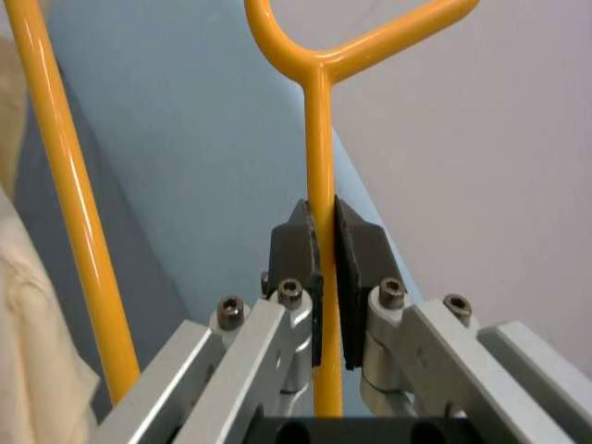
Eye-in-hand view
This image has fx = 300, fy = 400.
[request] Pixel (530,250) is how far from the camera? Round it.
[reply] approximately 0.58 meters
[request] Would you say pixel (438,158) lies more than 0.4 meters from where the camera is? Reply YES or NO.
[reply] YES
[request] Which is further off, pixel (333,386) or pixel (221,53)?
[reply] pixel (221,53)
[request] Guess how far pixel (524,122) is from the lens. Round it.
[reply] approximately 0.55 meters
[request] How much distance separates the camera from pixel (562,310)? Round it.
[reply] approximately 0.57 meters
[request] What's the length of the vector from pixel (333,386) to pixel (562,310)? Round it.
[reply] approximately 0.68 meters
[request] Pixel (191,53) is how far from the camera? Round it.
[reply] approximately 0.54 meters
